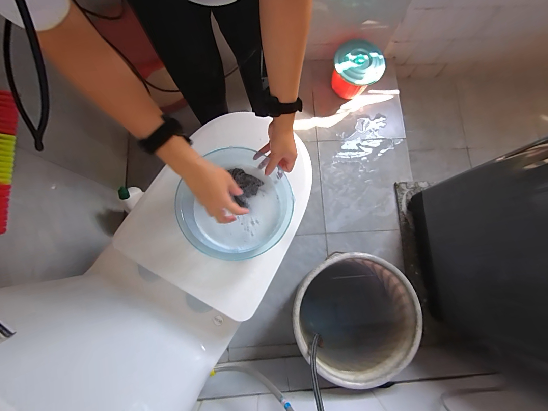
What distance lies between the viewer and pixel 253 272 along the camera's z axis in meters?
0.58

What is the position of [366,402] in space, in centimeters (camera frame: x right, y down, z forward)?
(23.3, 49.6, 65.3)

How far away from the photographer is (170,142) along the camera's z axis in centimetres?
36.7

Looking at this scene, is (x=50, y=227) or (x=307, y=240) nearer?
(x=50, y=227)

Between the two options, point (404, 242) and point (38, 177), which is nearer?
point (38, 177)

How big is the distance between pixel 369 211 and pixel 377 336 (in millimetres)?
479

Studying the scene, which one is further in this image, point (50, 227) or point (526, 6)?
point (526, 6)

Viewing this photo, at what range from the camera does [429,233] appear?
954mm

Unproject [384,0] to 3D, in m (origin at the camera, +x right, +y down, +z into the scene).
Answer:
(0.465, -0.865, 1.092)

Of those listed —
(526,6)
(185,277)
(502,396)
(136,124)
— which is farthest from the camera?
(526,6)

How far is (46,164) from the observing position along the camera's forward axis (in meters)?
0.74

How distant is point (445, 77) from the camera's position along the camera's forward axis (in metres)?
1.41

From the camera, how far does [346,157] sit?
1.14m

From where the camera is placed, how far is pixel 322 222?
3.492ft

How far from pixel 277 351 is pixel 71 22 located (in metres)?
1.03

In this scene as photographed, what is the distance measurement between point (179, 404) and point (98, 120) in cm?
84.8

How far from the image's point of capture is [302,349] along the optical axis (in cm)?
67.3

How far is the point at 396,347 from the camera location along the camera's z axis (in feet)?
2.39

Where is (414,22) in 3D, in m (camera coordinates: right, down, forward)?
(0.564, -0.733, 1.036)

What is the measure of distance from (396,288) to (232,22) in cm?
81.6

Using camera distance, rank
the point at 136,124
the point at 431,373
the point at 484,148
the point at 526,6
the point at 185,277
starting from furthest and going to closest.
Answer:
1. the point at 484,148
2. the point at 526,6
3. the point at 431,373
4. the point at 185,277
5. the point at 136,124

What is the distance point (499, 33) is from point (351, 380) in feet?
5.05

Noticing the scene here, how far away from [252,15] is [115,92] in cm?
36.5
